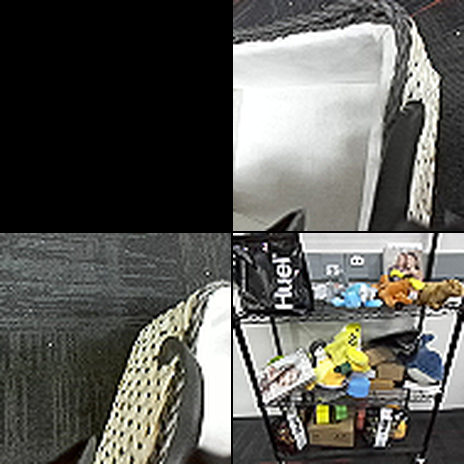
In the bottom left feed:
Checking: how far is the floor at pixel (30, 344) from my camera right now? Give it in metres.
0.326 m
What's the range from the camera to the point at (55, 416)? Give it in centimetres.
31.4 cm
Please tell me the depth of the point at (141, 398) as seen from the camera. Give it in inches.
9.8 in
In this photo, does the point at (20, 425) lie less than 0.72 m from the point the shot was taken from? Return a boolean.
true
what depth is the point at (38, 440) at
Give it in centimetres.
30.3 cm
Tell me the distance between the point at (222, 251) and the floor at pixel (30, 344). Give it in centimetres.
43.7 cm
